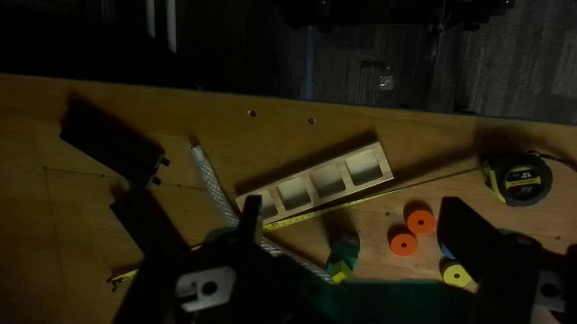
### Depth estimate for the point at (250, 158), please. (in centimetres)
45.9 centimetres.

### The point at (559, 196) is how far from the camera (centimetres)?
40.4 centimetres.

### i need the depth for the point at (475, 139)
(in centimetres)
40.0 centimetres.

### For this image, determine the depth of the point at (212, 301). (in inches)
4.5 inches.

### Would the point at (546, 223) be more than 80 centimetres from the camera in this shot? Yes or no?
No.

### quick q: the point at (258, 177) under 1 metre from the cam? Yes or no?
Yes.

